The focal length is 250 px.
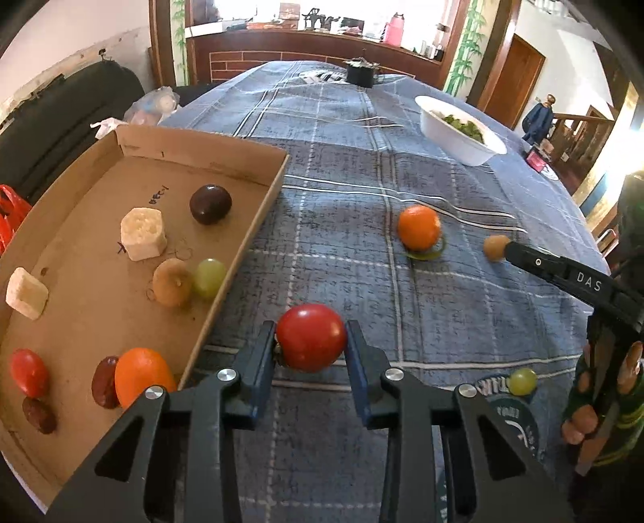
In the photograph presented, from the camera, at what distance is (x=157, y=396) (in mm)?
62

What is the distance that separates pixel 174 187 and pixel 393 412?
8.49 inches

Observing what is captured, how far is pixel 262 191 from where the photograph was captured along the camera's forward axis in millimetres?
192

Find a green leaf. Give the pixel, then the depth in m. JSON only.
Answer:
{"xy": [427, 254], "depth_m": 0.179}

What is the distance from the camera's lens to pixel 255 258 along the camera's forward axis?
0.163 metres

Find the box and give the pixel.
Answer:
(258, 209)

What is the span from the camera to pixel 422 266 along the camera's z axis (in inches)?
6.80

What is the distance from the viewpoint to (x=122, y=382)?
7.8 cm

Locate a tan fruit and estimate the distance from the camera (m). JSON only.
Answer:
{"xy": [172, 282], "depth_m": 0.119}

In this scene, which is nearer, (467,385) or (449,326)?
(467,385)

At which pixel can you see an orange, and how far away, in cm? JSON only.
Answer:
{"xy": [141, 376], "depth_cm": 8.2}

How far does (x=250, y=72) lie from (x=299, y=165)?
353 millimetres

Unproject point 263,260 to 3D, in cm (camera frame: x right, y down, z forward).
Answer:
(-3.1, -0.3, 16.3)

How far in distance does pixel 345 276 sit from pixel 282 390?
8.1cm

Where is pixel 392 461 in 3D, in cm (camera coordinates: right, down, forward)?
(2.1, 5.1, 4.6)

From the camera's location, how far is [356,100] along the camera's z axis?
0.338 meters

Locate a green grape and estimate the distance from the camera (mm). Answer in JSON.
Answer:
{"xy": [208, 272], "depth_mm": 129}

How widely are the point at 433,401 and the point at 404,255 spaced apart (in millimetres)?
127

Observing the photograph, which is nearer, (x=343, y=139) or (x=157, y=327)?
(x=157, y=327)

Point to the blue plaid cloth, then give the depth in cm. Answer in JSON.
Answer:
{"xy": [342, 201], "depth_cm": 20.1}

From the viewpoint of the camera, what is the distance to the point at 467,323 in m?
0.149

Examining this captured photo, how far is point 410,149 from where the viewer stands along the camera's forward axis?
24.6cm

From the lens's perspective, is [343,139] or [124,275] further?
[343,139]
